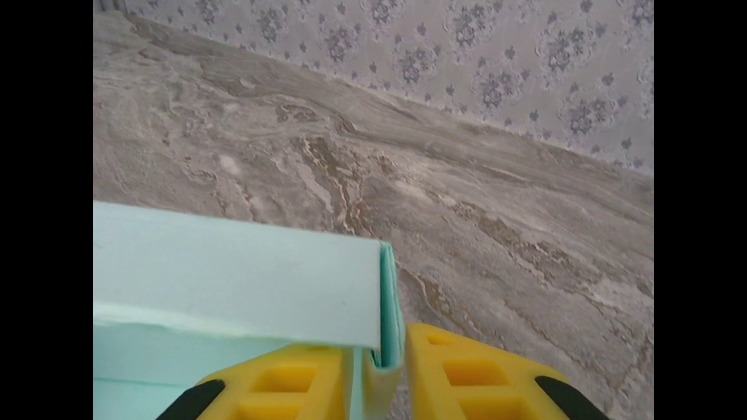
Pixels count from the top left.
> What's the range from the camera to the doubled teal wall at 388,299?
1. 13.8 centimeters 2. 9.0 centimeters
2.
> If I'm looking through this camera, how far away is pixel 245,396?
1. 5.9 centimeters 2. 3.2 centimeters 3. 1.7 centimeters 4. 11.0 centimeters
1.
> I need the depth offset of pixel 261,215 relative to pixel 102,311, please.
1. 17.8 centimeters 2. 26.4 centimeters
1.
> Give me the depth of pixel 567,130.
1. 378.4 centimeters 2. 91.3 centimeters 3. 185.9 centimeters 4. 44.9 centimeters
4.
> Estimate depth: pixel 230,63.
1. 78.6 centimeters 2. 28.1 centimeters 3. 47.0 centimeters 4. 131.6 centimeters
3.
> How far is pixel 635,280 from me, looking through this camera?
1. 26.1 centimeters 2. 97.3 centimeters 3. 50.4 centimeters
1.
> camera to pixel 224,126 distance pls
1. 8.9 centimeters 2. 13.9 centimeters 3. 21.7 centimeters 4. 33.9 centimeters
4.
